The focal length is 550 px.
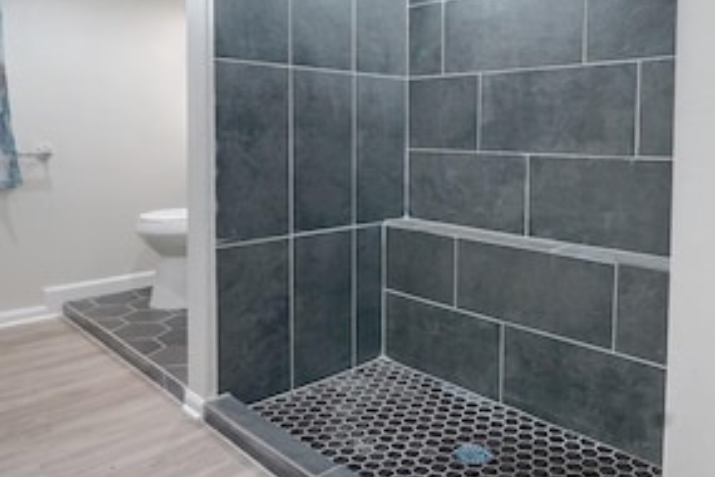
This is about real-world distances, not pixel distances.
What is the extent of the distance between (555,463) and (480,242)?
33.2 inches

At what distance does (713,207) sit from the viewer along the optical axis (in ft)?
2.80

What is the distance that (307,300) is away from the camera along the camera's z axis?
250 cm

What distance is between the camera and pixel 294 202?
7.81 feet

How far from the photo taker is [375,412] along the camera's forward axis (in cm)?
231

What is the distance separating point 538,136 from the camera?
2251mm

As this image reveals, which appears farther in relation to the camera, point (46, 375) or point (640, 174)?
point (46, 375)

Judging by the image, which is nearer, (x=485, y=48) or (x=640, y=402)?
(x=640, y=402)

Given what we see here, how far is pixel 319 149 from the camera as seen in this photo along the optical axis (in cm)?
243

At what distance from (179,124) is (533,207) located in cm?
263

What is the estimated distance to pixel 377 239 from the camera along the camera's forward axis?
2725 millimetres

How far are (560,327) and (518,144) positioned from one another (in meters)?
0.78

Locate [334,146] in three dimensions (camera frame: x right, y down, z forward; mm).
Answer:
(-84, -439, 2483)

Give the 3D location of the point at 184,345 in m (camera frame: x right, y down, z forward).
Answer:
(-0.83, 0.48, 2.92)

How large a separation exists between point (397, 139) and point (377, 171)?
212 millimetres

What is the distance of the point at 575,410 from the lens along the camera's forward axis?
2079mm

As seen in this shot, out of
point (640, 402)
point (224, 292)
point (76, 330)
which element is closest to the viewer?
point (640, 402)

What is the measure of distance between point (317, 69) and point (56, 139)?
6.57 ft

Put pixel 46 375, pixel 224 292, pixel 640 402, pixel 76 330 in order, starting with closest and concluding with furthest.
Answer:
pixel 640 402 → pixel 224 292 → pixel 46 375 → pixel 76 330

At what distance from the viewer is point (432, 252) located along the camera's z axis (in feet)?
8.32

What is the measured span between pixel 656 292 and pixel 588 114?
73 cm

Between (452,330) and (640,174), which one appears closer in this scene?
(640,174)

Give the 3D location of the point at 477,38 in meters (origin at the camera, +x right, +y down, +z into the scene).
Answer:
(0.57, -0.93, 2.39)
